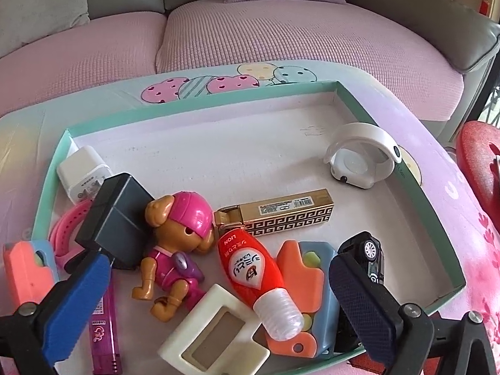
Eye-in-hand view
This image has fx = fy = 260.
### If the white charger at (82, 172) is the target, which direction of camera turn would worsen the aim, right or left?
right

### With the camera held level facing north, which way from centre lies the white charger, east or west?
west

